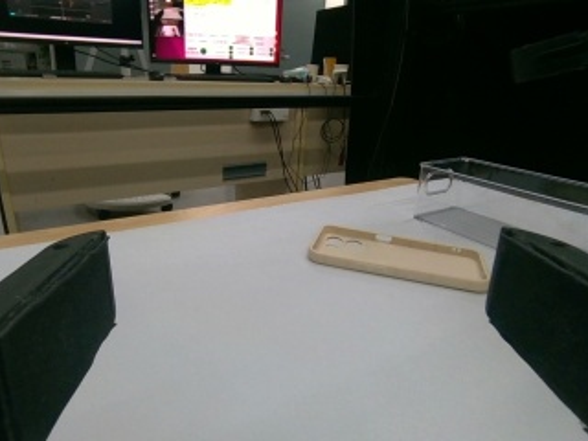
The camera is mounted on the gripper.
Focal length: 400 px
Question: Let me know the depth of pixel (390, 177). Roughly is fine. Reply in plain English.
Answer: Pixel (390, 177) appears at a camera distance of 1.7 m.

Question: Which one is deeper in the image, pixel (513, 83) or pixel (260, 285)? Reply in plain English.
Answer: Comparing pixel (260, 285) with pixel (513, 83), the object at greater depth is pixel (513, 83).

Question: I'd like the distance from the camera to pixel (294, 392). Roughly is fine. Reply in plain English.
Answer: The range from the camera to pixel (294, 392) is 0.2 m.

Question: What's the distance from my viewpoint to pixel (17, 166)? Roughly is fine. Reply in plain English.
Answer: The camera's distance to pixel (17, 166) comes out to 1.2 m.

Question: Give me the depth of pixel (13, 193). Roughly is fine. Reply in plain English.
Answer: The camera depth at pixel (13, 193) is 1.2 m.

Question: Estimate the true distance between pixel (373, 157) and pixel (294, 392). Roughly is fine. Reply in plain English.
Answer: Pixel (373, 157) and pixel (294, 392) are 1.5 m apart.

